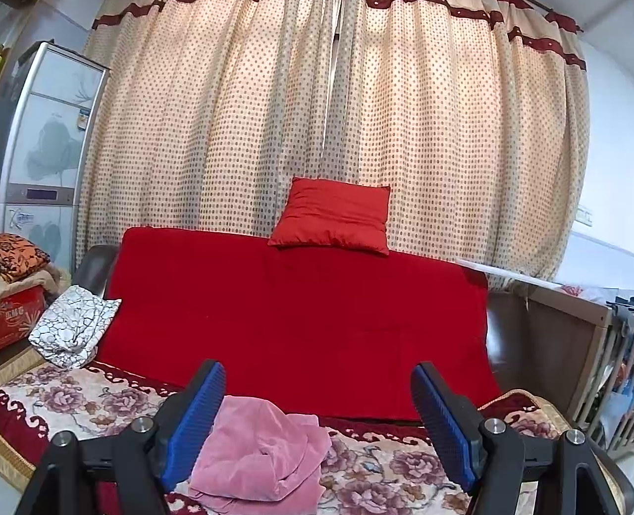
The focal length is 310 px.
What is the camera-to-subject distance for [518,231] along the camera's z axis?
115.7cm

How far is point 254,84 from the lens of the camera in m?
1.175

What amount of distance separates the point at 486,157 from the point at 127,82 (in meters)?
1.771

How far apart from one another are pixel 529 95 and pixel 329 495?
1765 mm

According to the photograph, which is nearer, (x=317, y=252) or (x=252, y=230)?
(x=317, y=252)

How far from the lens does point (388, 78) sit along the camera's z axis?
3.893 feet

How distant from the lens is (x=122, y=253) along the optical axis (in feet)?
3.416

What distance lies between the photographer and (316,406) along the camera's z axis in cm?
77.1

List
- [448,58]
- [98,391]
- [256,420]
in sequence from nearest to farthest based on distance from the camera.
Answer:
[256,420] < [98,391] < [448,58]

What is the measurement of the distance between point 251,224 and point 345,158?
485mm

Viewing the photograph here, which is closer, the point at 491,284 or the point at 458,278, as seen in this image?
the point at 458,278

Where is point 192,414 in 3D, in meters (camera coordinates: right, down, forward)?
(-0.041, 0.051, 0.084)

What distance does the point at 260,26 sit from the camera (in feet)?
3.749

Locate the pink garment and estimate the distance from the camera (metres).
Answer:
[260, 459], 0.394 metres

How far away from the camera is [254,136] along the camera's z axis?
120.8 centimetres

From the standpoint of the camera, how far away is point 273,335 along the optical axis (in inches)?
35.14

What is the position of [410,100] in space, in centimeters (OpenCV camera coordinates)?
(41.3, -70.1, 118.0)

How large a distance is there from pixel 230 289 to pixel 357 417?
55.9cm
